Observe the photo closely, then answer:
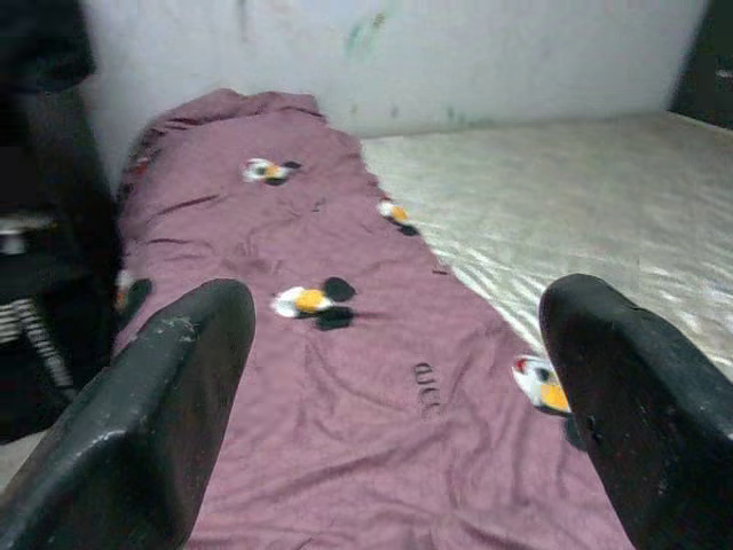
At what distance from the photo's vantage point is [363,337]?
0.599m

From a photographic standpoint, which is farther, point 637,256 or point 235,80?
point 235,80

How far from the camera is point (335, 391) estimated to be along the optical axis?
1.721 feet

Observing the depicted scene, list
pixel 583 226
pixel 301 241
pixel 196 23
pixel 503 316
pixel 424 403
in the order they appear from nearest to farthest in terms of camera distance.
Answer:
pixel 424 403 < pixel 503 316 < pixel 301 241 < pixel 583 226 < pixel 196 23

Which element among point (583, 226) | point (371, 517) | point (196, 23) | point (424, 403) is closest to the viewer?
point (371, 517)

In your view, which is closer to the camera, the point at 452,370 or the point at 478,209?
the point at 452,370

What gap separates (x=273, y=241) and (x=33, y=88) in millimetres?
453

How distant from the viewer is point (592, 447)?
8.2 centimetres

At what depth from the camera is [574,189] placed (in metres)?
1.054

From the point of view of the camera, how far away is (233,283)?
0.096 meters

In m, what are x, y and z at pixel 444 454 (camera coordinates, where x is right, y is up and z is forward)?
(0.073, -0.178, 0.455)

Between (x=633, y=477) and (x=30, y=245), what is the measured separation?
41.73 inches

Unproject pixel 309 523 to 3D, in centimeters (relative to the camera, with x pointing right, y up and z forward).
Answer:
(-5.2, -21.3, 39.5)

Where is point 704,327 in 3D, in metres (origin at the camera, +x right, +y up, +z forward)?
(0.474, -0.077, 0.658)

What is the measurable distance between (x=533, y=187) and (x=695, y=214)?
1.072 ft

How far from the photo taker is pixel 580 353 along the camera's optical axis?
0.087 meters

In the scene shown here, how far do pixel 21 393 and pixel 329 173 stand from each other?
0.743 meters

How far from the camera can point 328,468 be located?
1.444 ft

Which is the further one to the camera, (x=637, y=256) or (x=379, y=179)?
(x=379, y=179)

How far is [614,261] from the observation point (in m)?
0.801

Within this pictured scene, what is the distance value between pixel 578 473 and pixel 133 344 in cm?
47.2

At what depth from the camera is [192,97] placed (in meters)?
1.145
